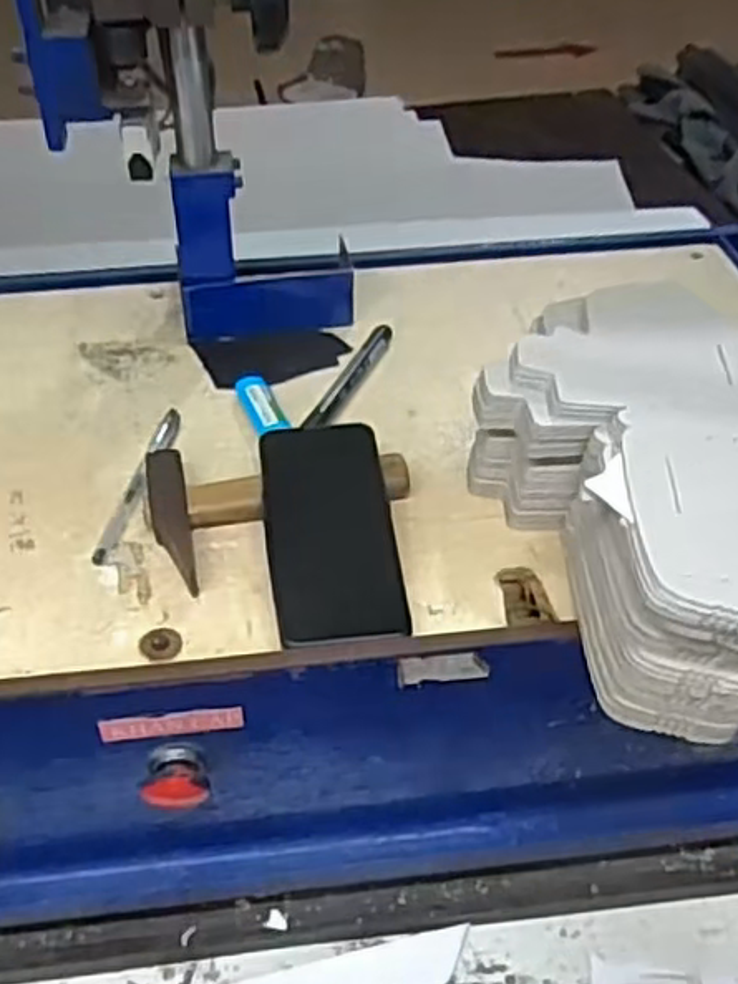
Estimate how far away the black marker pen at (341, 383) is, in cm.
73.2
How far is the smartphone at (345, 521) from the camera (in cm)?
59.8
